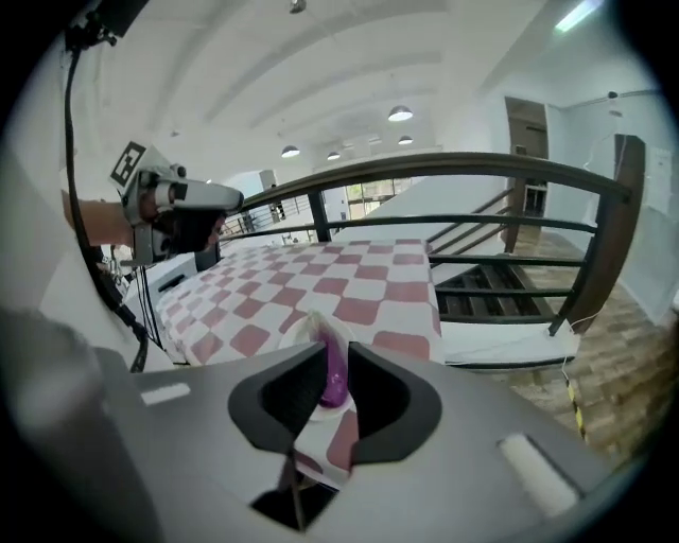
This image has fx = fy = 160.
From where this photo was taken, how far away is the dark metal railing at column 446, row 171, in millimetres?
449mm.
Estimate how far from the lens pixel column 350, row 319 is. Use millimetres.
289mm.
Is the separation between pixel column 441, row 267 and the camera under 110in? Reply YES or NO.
YES.
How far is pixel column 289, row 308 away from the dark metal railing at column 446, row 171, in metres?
0.653m.
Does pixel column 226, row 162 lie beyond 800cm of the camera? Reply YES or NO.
NO.
